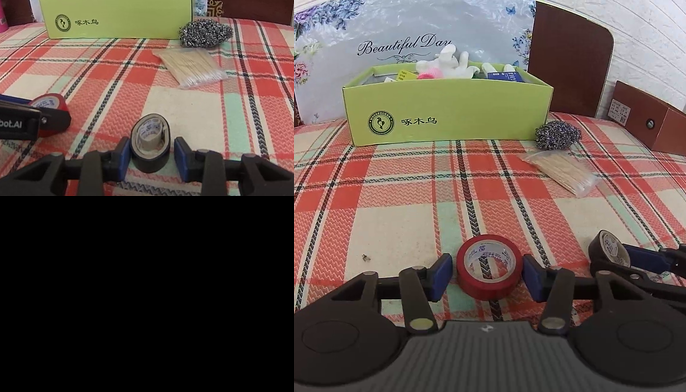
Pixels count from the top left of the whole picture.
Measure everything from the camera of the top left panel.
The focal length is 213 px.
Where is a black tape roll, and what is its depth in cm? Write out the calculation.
Pixel: (150, 146)
Opposite edges: (150, 114), (150, 172)
Size in pixels = 172 - 114 = 58 px
Real size ≈ 4.1 cm
Distance = focal length * real size / size in pixels = 213 * 4.1 / 58 = 15.1 cm
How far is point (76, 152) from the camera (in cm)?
16.6
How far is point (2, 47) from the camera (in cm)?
39.2
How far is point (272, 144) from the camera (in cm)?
15.9
